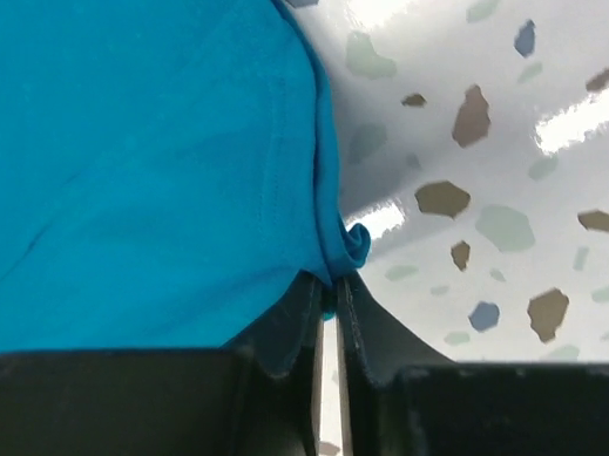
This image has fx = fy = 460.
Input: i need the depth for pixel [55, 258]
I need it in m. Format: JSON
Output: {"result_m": 0.266}
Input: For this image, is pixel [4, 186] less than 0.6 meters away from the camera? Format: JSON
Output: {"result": true}
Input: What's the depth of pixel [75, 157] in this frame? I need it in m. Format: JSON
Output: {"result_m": 0.234}
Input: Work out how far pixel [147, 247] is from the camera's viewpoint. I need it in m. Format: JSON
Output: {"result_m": 0.238}
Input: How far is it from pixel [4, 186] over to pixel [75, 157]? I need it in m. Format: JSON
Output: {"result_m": 0.058}
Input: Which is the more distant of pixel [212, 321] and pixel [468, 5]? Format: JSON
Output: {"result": "pixel [212, 321]"}
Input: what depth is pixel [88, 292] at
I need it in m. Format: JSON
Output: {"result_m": 0.267}
